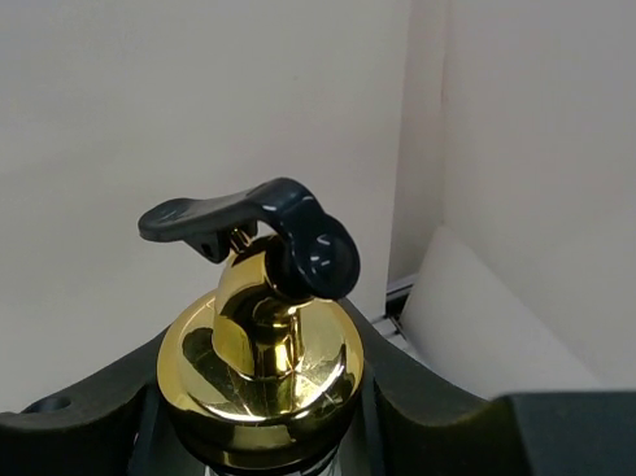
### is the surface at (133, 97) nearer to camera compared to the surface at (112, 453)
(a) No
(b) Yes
(a)

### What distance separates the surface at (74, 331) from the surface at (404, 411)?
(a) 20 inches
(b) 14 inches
(a)

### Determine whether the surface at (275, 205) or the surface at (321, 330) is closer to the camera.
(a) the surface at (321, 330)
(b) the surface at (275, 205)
(b)

